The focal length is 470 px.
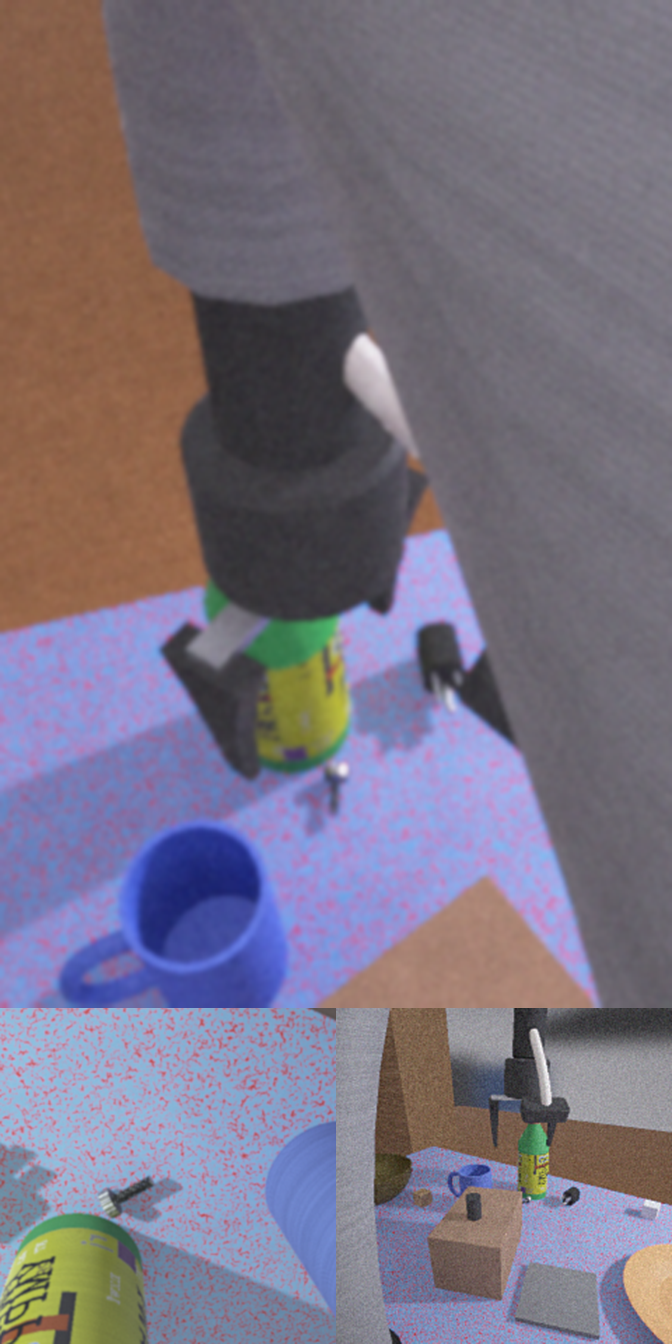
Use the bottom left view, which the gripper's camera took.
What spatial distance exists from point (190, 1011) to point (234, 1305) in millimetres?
159

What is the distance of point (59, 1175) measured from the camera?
0.221 m

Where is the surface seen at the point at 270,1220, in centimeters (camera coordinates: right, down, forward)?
(5.3, 2.3, 24.3)

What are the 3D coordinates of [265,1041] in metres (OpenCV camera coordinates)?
(0.042, -0.058, 0.205)

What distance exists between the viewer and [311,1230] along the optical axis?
18.1 cm

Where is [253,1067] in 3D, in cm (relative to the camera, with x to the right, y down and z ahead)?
(3.8, -4.8, 20.9)

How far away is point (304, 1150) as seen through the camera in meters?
0.211

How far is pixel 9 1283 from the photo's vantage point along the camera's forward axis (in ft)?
0.643

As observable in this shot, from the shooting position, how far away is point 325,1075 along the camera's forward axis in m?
0.214

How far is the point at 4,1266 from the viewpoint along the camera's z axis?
9.40 inches

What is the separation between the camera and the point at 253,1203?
0.780 feet

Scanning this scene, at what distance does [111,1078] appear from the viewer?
8.07 inches

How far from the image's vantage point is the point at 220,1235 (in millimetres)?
244
